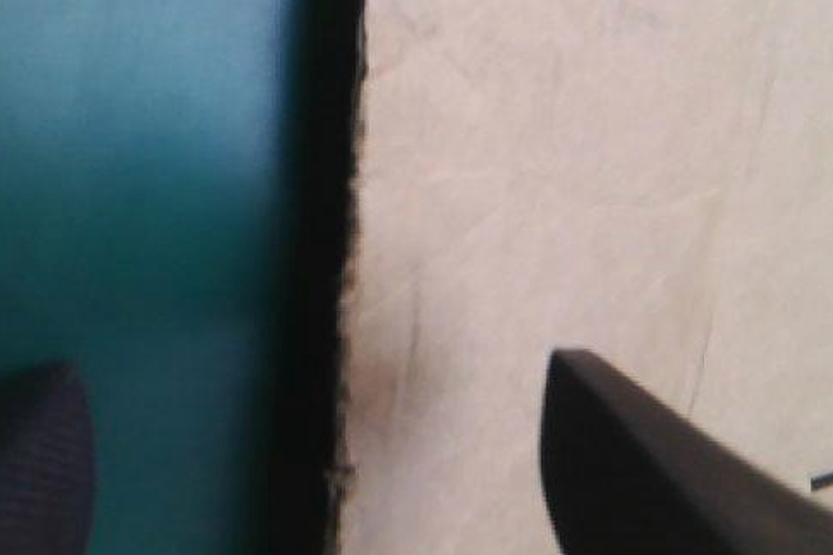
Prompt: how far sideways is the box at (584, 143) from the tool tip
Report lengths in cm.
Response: 5 to the right

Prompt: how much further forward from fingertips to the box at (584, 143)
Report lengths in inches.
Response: 2

